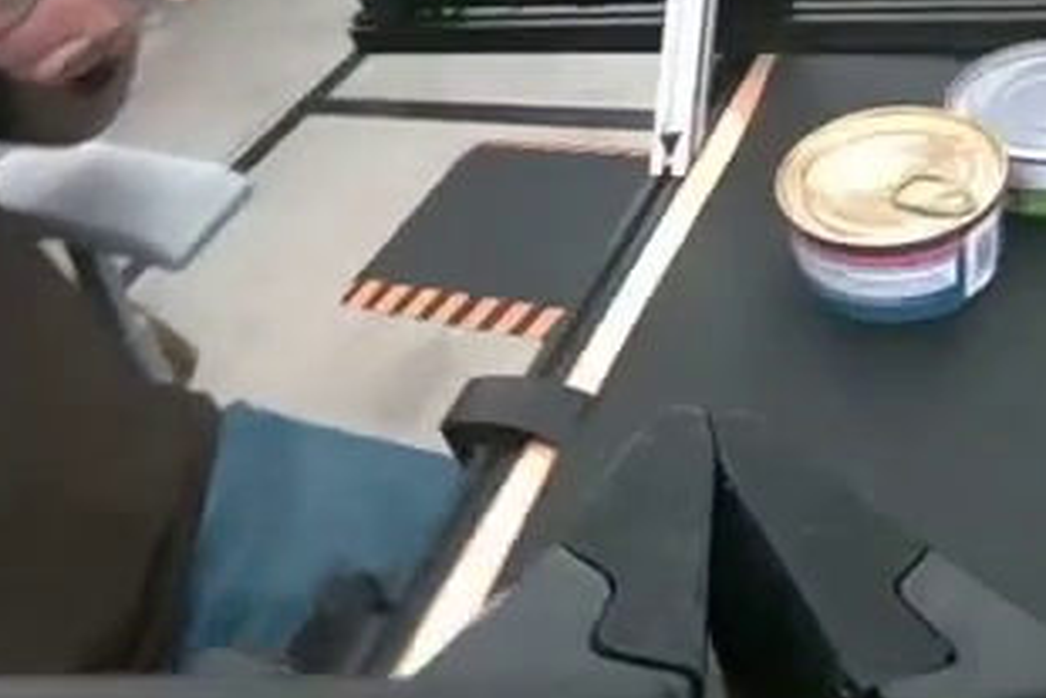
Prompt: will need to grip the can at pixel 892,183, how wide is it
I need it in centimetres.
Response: 7.7

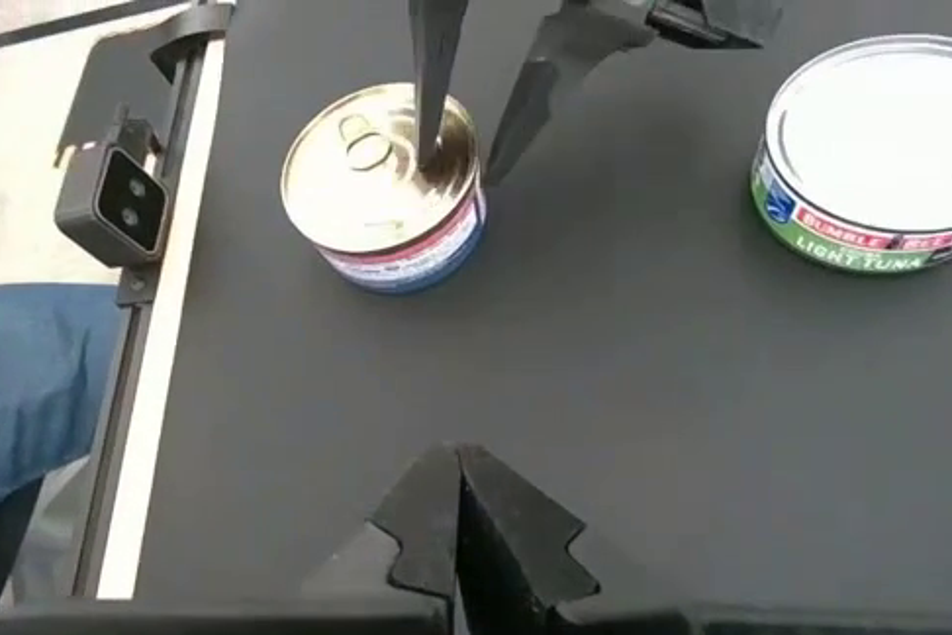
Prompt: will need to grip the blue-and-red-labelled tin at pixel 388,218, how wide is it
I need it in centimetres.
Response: 8.2

